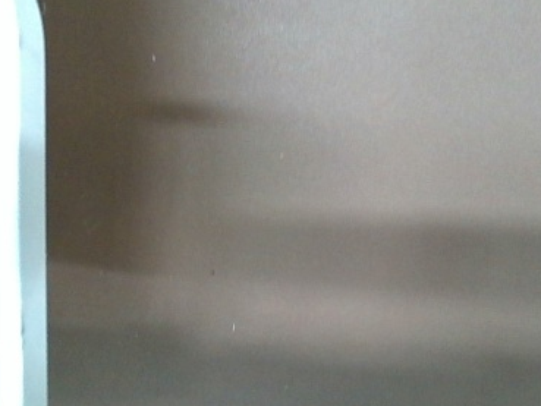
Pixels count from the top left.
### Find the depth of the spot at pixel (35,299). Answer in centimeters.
About 11.3 cm.

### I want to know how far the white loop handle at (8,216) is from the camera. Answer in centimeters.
It's roughly 10.5 cm from the lens.

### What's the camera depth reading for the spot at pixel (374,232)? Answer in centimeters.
Somewhere near 25.4 cm.

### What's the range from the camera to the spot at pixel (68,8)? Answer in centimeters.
25.1 cm.

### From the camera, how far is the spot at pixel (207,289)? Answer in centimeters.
Somewhere near 26.6 cm.

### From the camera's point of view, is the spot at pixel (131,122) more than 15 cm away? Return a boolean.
True

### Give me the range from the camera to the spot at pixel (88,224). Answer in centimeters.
I'd say 26.7 cm.

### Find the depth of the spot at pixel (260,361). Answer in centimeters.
Roughly 27.0 cm.

